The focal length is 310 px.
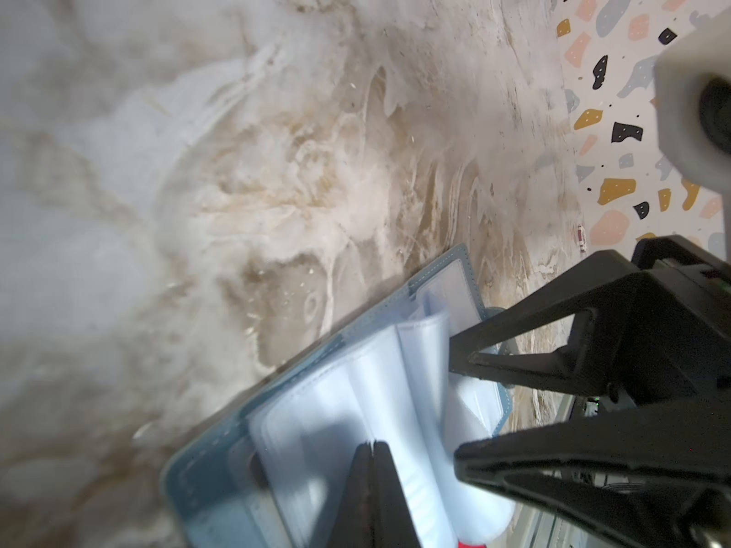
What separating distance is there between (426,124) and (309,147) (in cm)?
8.4

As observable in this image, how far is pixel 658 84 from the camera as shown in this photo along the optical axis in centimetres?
7.4

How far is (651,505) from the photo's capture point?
9.1cm

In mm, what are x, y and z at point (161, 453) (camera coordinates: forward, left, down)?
(66, 44, 36)

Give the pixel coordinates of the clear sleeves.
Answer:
[366,379]

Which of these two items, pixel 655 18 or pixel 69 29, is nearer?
pixel 69 29

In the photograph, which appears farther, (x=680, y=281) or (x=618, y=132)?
(x=618, y=132)

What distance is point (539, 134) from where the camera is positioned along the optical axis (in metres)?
0.340

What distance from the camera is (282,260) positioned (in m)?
0.093

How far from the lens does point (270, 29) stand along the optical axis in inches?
3.92

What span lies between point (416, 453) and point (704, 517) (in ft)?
0.270

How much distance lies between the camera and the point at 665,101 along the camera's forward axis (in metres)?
0.075

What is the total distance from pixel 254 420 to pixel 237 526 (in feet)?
0.075

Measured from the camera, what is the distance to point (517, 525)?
195 millimetres

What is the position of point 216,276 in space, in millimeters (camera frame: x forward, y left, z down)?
(79, 38, 1)

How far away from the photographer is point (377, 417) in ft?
0.346

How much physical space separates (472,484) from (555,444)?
3.1 centimetres

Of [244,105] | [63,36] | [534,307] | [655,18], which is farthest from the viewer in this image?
[655,18]
